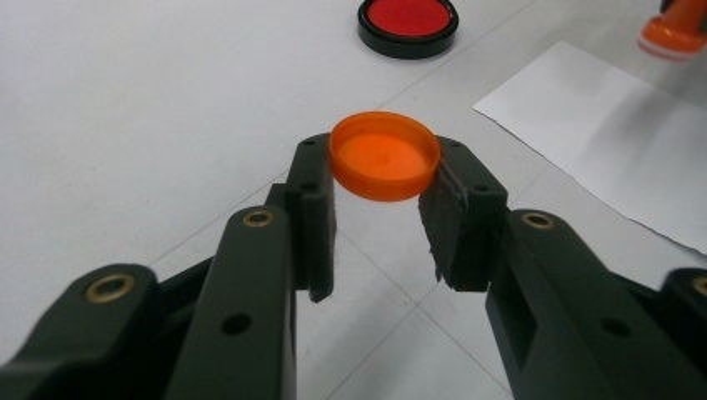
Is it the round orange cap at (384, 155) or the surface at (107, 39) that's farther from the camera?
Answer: the surface at (107, 39)
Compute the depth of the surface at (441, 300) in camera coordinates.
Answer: 15.2 cm
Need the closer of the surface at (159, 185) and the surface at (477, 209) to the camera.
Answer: the surface at (477, 209)
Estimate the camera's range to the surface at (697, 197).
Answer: 18.2 cm
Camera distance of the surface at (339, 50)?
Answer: 24.3 cm
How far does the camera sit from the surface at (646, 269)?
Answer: 16.0 cm
